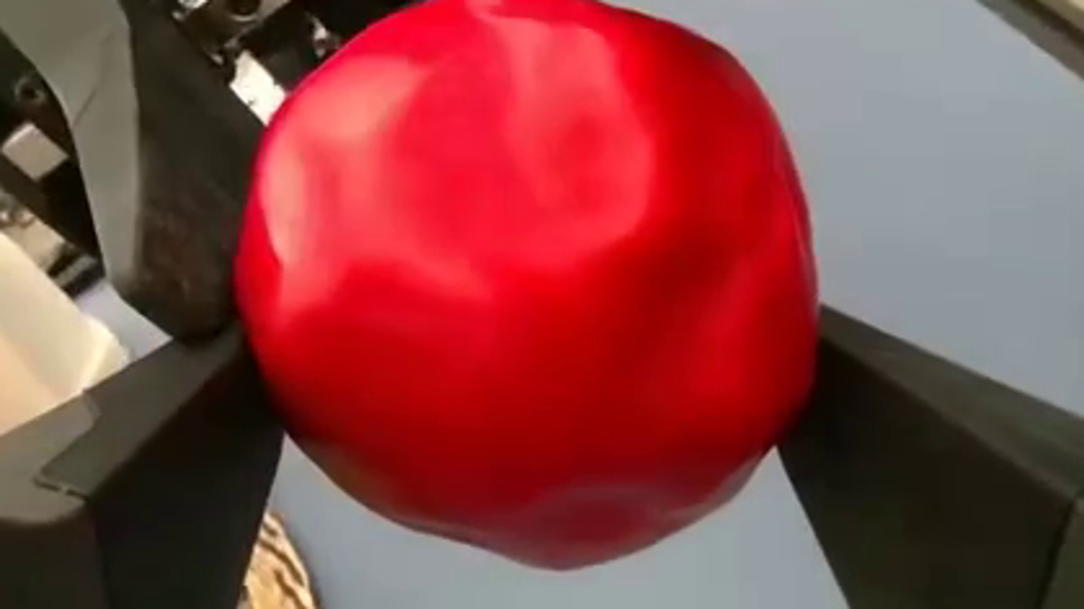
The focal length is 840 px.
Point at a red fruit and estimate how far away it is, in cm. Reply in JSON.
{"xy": [527, 272], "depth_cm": 7.6}
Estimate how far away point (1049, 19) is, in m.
0.31
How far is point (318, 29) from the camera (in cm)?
16.3
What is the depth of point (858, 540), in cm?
8.3
